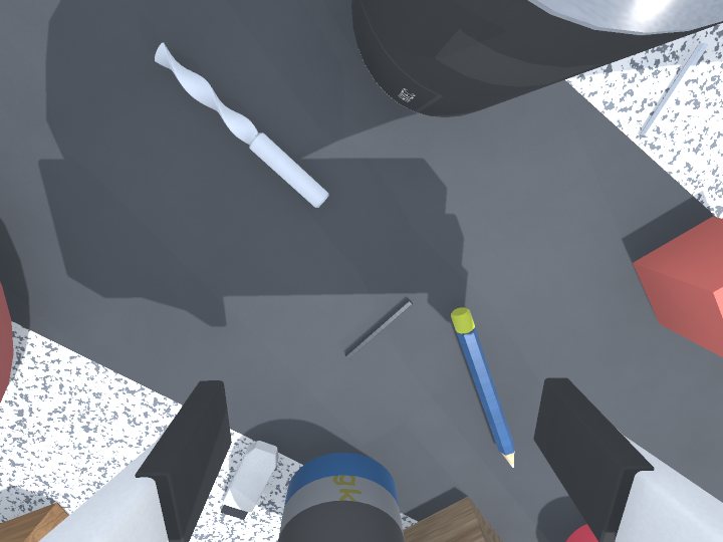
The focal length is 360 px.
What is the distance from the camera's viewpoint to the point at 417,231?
6.37 inches

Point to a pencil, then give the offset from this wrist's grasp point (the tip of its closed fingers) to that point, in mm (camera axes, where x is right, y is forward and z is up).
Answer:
[483,381], offset (53, 58, -8)

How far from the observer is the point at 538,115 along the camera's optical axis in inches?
5.86

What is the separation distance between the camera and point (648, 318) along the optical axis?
0.590 feet

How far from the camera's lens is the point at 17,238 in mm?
156

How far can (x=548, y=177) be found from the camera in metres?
0.157

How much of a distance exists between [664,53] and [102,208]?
0.242m

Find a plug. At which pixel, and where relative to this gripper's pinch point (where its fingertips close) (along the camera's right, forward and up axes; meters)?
(250, 479), offset (-0.067, 0.070, -0.064)

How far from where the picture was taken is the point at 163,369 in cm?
17.8

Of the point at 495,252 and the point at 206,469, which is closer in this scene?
the point at 206,469

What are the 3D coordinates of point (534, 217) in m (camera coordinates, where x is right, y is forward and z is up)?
(0.079, 0.162, 0.024)

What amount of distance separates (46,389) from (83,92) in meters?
0.144

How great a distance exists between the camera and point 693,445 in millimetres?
206

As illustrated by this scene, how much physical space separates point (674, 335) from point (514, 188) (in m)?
0.120

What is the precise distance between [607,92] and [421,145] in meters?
0.079

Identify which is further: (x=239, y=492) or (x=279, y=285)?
(x=239, y=492)

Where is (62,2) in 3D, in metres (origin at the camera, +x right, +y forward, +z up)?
(-0.110, 0.131, 0.099)

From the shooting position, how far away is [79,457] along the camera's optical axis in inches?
7.57

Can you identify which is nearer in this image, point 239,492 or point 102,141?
point 102,141
